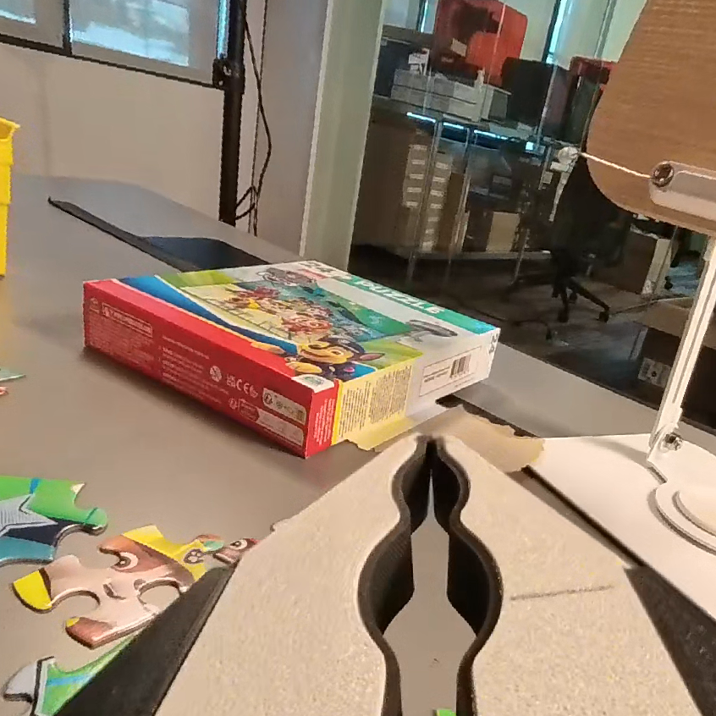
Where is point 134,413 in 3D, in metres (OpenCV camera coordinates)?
(-0.115, 0.034, 0.379)

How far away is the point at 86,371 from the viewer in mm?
419

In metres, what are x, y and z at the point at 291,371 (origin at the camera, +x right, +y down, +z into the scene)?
(-0.032, 0.011, 0.366)

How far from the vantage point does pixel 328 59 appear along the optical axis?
362.2 centimetres

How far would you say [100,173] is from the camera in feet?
11.048

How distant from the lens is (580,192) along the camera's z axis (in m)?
3.784

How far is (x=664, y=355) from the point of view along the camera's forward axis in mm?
2967

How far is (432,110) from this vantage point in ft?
12.482

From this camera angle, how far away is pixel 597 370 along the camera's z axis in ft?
10.372

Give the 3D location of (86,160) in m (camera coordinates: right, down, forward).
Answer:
(-1.123, -0.778, 3.325)

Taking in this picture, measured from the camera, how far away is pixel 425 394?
0.446m

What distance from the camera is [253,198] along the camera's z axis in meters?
3.943
